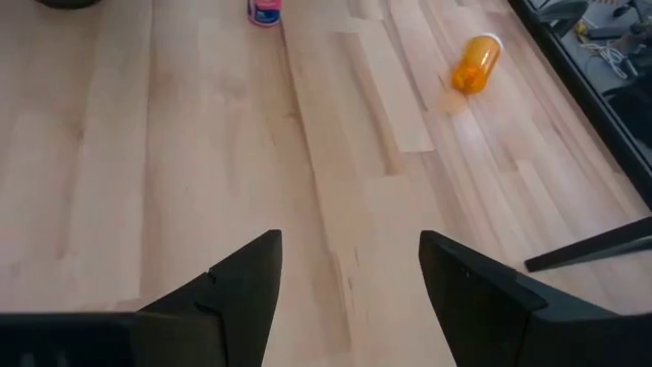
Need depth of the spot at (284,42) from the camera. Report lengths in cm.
37.4 cm
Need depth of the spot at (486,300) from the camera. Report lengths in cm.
7.1 cm
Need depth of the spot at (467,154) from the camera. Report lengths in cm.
35.4 cm
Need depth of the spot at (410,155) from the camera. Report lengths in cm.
33.5 cm
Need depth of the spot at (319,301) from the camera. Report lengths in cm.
24.8 cm
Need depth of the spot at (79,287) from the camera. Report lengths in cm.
21.6 cm
